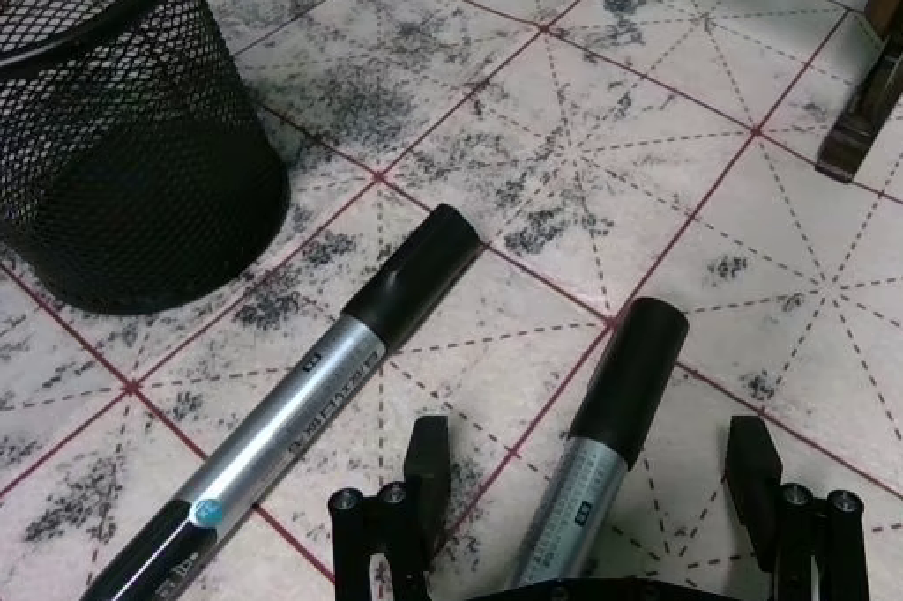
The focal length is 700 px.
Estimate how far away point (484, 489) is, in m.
0.181
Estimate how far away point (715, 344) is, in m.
0.206
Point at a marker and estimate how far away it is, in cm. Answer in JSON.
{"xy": [163, 557], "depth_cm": 15.8}
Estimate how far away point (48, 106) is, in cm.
15.4
